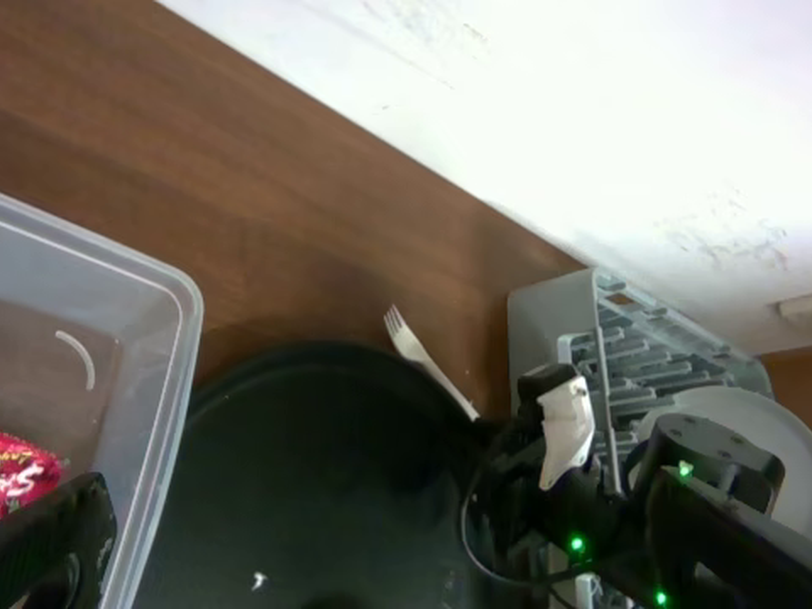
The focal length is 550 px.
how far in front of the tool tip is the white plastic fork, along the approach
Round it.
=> I'd say 35 centimetres.
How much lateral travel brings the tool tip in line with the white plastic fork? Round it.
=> It's 2 centimetres to the right.
